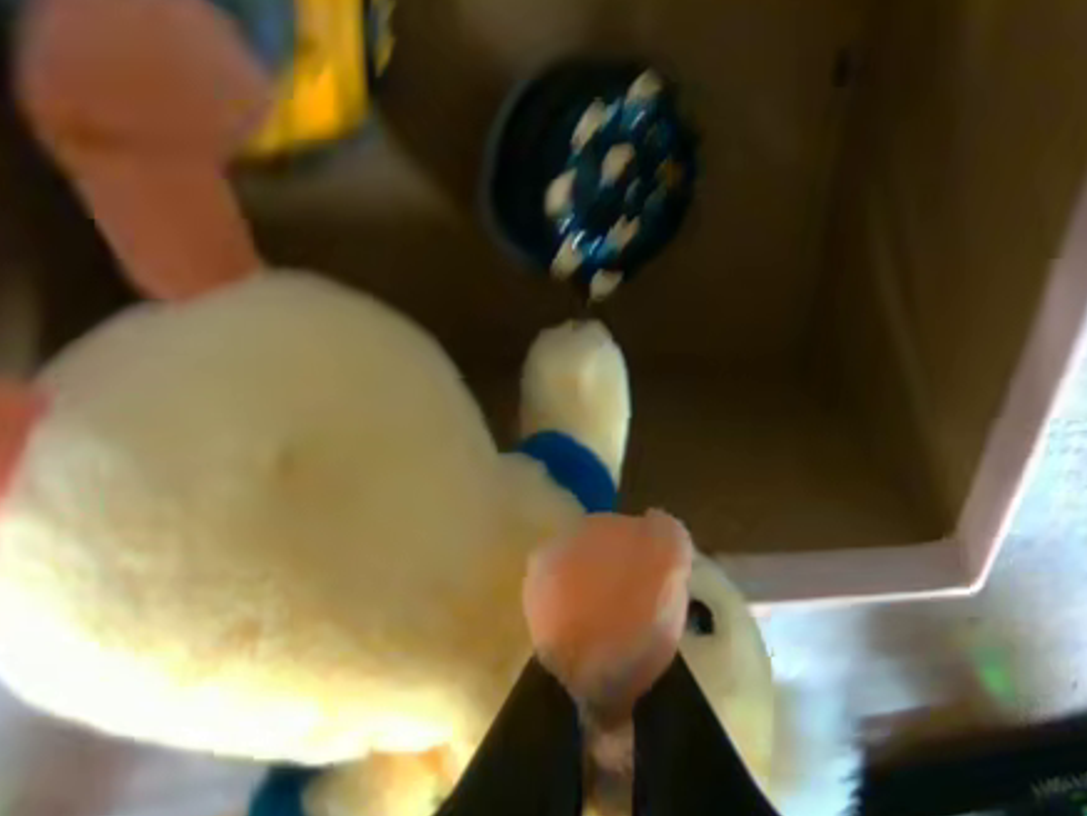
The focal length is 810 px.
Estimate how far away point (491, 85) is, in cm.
19.5
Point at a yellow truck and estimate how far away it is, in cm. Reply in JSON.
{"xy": [327, 43], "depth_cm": 14.8}
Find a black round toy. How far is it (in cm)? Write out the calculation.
Pixel: (593, 167)
Endpoints: (537, 266), (645, 67)
Apparent size = √((645 - 537)² + (266 - 67)²) = 226 px
Real size ≈ 5.0 cm
Distance = focal length · real size / apparent size = 810 · 5.0 / 226 = 17.9 cm
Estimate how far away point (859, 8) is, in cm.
19.9
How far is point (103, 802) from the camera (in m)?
0.30
